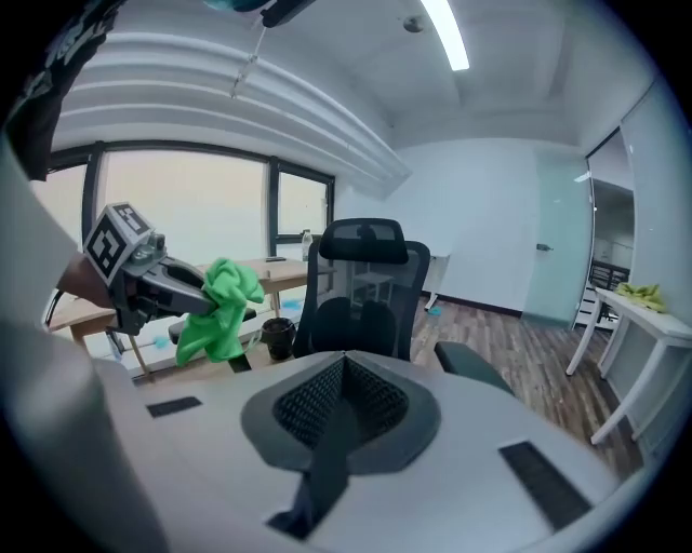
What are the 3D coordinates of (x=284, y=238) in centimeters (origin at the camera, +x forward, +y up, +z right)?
(185.3, 44.2, -73.0)

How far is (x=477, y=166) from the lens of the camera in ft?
5.495

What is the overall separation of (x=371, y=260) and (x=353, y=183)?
6.663 ft

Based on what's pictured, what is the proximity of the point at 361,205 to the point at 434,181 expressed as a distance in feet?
3.967

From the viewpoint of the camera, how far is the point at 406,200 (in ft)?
8.248

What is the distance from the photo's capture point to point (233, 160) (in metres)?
1.272

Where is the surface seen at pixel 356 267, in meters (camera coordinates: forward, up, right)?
(0.646, 0.031, 0.040)

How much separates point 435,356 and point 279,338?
1.232 metres

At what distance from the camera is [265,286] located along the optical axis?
0.718m

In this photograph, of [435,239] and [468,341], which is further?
[435,239]

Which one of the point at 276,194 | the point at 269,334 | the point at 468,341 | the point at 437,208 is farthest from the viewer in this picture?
the point at 437,208

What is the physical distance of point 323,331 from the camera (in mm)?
623

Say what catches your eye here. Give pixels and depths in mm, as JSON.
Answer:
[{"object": "chair", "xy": [362, 286], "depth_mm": 618}]

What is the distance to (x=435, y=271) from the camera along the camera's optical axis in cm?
226.8

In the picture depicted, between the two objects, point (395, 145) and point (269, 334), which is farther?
point (395, 145)

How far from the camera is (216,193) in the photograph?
1.250 metres

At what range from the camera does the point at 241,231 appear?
1.520m

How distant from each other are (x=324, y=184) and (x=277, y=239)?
1088 mm
